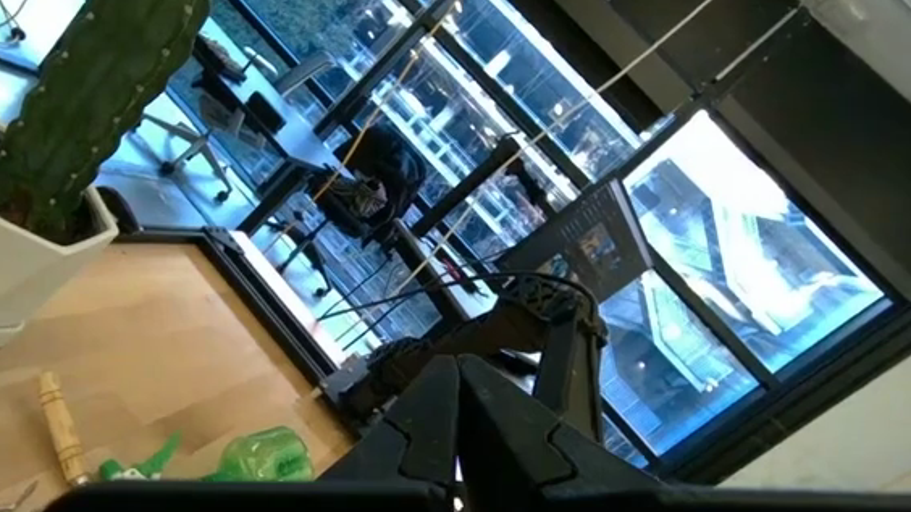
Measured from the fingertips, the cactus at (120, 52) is 0.361 m away.
